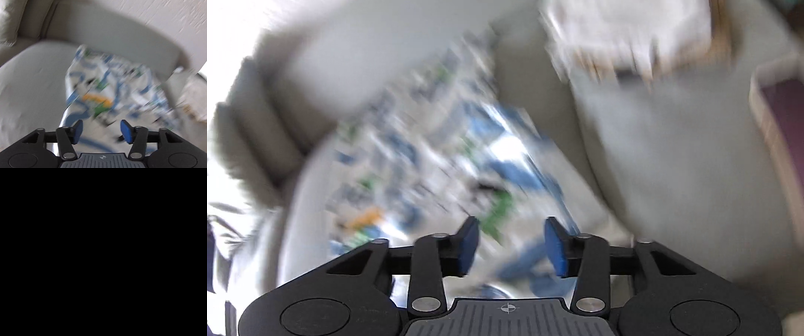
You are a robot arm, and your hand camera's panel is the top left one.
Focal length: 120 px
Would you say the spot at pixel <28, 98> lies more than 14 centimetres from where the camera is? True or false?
true
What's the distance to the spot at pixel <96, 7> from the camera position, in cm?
Close to 54 centimetres.
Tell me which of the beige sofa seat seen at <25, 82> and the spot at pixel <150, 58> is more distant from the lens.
The farther one is the spot at pixel <150, 58>.
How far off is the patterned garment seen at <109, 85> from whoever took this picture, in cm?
That's 44 centimetres.
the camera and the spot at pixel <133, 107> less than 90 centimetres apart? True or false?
true
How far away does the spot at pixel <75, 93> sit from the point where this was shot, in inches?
Close to 14 inches.
